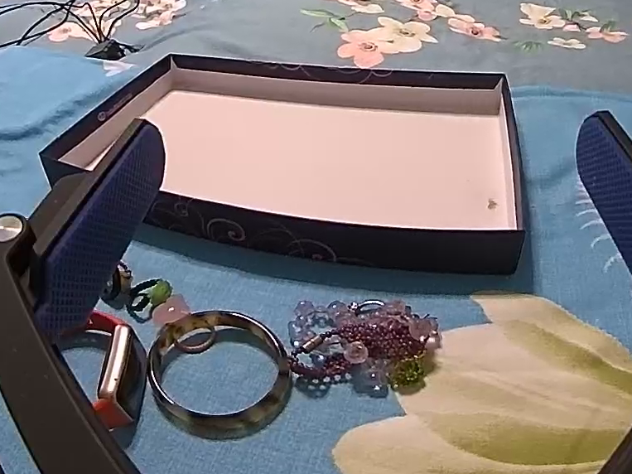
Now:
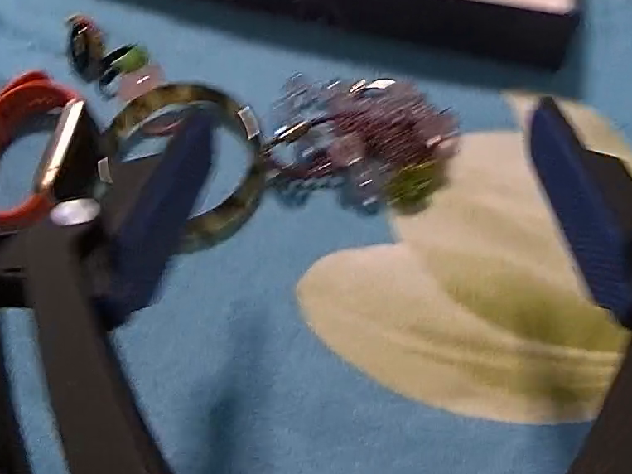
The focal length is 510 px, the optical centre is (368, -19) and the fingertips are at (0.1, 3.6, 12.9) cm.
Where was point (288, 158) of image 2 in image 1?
[308, 363]
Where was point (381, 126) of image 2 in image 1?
[379, 333]
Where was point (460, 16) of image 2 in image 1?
[428, 244]
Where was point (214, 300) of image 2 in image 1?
[266, 471]
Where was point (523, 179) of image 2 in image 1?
[499, 356]
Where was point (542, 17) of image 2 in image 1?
[495, 235]
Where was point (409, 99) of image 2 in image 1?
[398, 311]
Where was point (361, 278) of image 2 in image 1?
[383, 442]
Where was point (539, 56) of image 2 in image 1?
[496, 266]
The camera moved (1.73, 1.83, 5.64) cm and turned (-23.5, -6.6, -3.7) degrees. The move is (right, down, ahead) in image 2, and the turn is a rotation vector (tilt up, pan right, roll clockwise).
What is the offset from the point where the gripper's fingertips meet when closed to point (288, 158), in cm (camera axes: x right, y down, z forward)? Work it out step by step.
In image 1: (308, 363)
Lens distortion: too large to triangulate
Depth by eye ~ 17.0 cm
Right of the camera ~ -2.8 cm
Down from the camera ~ 6.2 cm
From the fingertips = (right, down, depth) - fingertips = (-2.8, 6.2, 17.0) - (0.1, 3.6, 12.9) = (-2.9, 2.6, 4.1) cm
If I closed now, would that point be between the fingertips? no
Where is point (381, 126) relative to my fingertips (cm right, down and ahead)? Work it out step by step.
In image 1: (379, 333)
Lens distortion: too large to triangulate
Depth by eye ~ 16.6 cm
Right of the camera ~ 0.4 cm
Down from the camera ~ 4.9 cm
From the fingertips = (right, down, depth) - fingertips = (0.4, 4.9, 16.6) - (0.1, 3.6, 12.9) = (0.3, 1.3, 3.7) cm
If I closed now, would that point be between the fingertips? no
